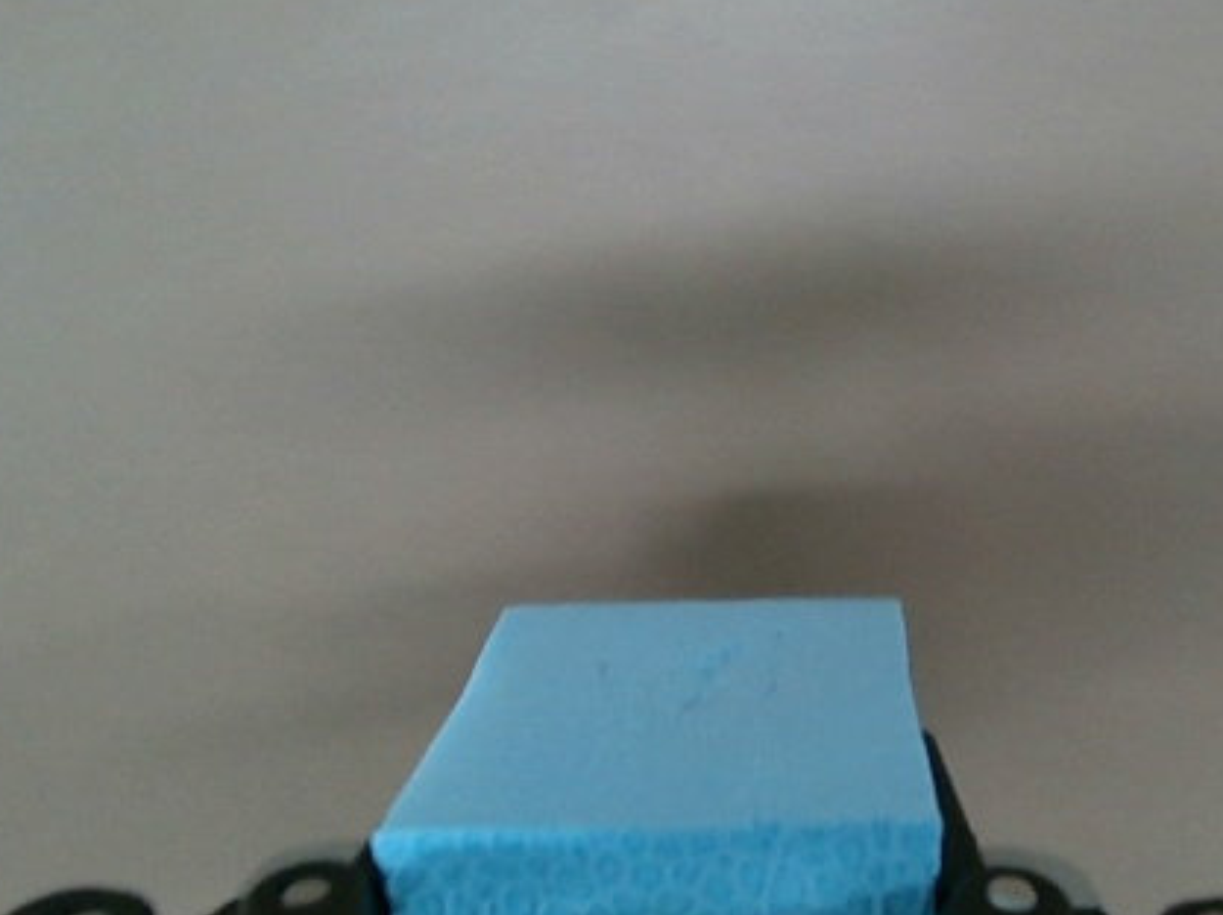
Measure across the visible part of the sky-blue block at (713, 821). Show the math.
True size ~ 5.9 cm
Opposite edges: (385, 821), (939, 821)
Apparent size = 939 - 385 = 554 px
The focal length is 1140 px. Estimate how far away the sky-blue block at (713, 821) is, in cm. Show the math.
Distance = focal length * true size / apparent size = 1140 * 5.9 / 554 = 12.1 cm
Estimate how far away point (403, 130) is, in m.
0.240
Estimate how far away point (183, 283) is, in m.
0.248
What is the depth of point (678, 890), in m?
0.113
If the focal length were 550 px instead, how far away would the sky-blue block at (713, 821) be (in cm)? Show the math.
Distance = focal length * true size / apparent size = 550 * 5.9 / 554 = 5.9 cm
